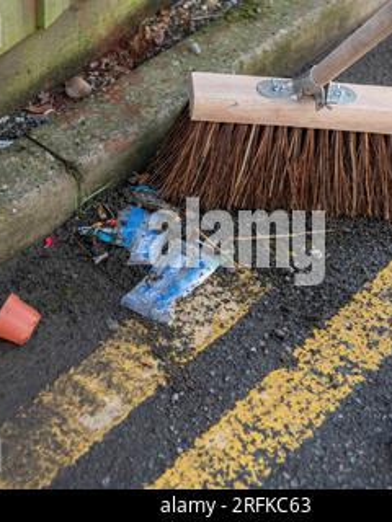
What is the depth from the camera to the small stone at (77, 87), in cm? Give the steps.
Opposite edges: (64, 88), (93, 88)
Physical size across the view ~ 8.3 cm
Size in the image = 93 - 64 = 29 px
Focal length ~ 1120 px
Distance = focal length * physical size / size in the image = 1120 * 8.3 / 29 = 320.6 cm
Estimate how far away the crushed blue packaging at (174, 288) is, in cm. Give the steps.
Opposite edges: (215, 260), (160, 323)
Physical size across the view ~ 21.6 cm
Size in the image = sqrt((215 - 160)**2 + (323 - 260)**2) = 84 px
Distance = focal length * physical size / size in the image = 1120 * 21.6 / 84 = 288.0 cm
